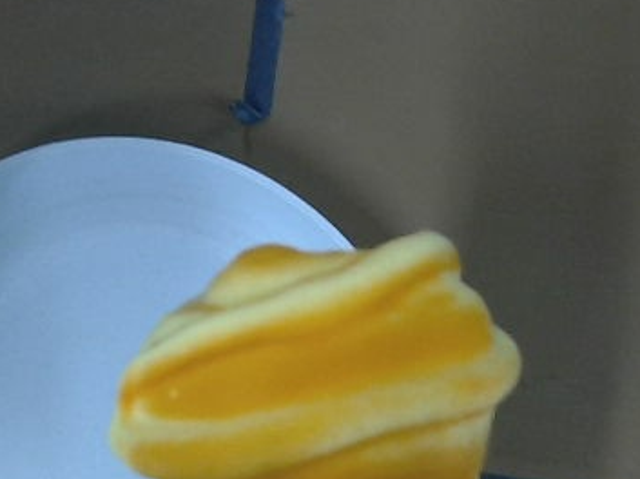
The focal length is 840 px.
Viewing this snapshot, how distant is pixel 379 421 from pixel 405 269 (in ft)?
0.078

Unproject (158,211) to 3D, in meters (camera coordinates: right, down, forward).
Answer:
(-0.055, -0.010, 0.287)

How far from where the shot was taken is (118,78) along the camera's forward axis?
11.55 inches

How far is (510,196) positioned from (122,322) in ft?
0.464

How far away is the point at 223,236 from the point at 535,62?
0.120 metres

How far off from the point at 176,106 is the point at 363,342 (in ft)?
0.626

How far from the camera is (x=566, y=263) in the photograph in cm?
29.7

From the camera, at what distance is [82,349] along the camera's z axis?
0.963 feet

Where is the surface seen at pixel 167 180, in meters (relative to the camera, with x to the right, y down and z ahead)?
(-0.050, -0.020, 0.278)

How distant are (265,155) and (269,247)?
162mm

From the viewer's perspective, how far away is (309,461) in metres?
0.118

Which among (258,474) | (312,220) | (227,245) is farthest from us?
(227,245)

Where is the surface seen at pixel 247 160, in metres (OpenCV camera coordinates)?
(-0.025, -0.027, 0.294)

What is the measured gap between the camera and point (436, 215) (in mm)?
296

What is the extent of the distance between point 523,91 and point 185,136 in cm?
11.6

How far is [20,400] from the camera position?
0.294m

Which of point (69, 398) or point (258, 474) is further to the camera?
point (69, 398)

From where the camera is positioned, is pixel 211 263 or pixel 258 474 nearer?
pixel 258 474

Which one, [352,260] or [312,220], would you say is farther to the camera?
[312,220]

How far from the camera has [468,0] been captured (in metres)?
0.293

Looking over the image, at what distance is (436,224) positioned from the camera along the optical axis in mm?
296

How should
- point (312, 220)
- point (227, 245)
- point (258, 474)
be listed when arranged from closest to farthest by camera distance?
point (258, 474)
point (312, 220)
point (227, 245)

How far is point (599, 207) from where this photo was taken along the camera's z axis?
296mm
